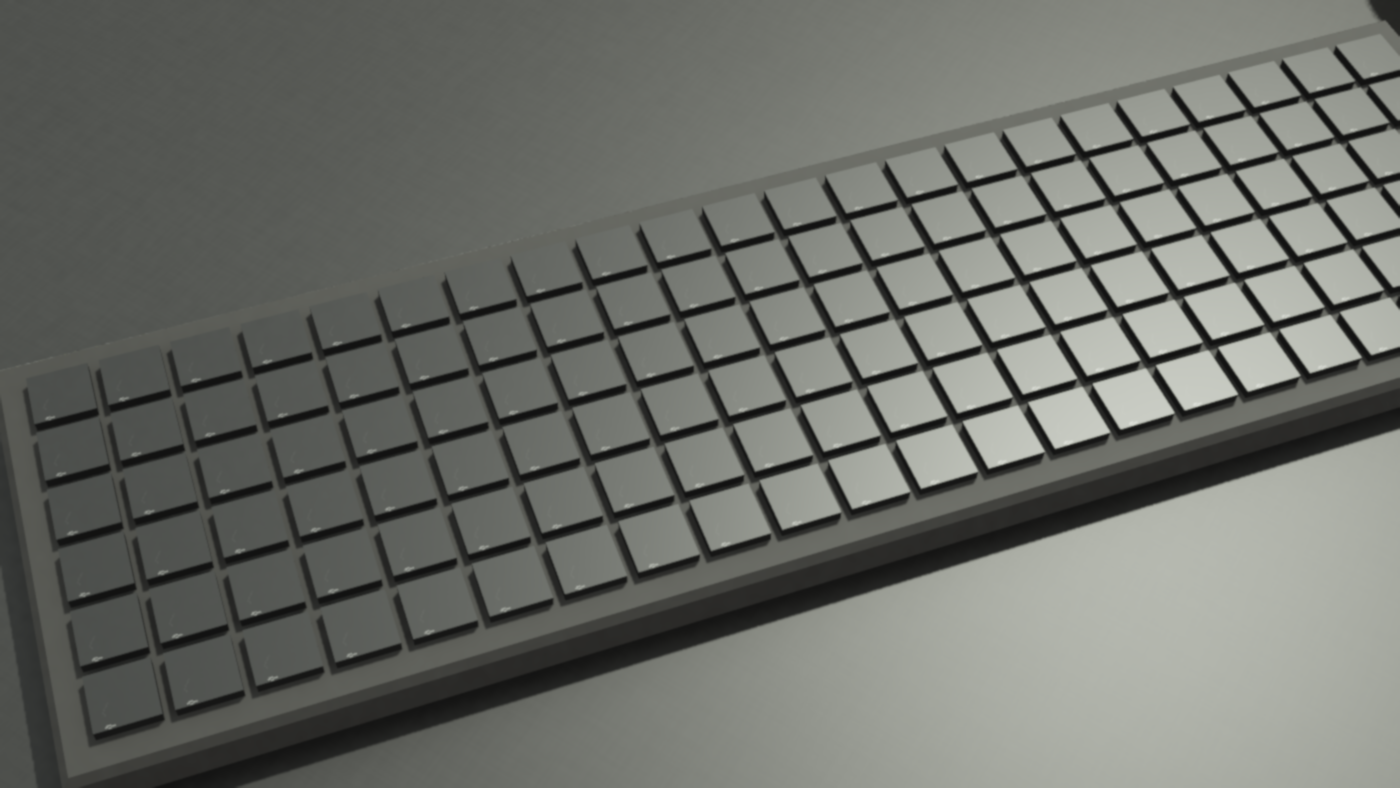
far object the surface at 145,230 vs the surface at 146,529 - The surface at 145,230
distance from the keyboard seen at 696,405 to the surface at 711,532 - 40 mm
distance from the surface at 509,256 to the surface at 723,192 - 66 mm
